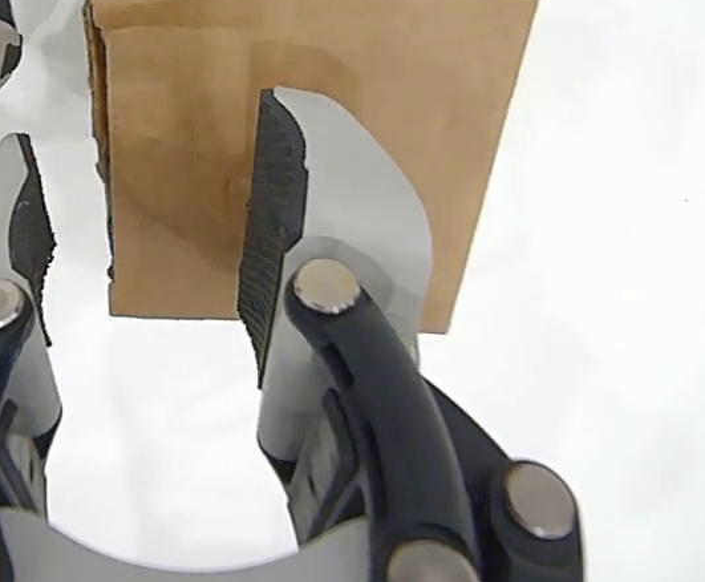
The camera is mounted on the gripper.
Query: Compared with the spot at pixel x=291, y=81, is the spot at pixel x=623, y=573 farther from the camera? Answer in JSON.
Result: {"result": true}
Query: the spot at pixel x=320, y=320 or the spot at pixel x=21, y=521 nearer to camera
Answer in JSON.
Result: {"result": "spot at pixel x=21, y=521"}
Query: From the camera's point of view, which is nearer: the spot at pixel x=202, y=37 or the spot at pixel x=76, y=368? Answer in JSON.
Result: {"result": "spot at pixel x=202, y=37"}
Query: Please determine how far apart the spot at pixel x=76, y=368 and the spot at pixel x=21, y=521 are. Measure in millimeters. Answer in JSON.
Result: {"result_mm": 231}
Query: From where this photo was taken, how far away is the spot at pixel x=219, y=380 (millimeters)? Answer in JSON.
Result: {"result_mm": 288}
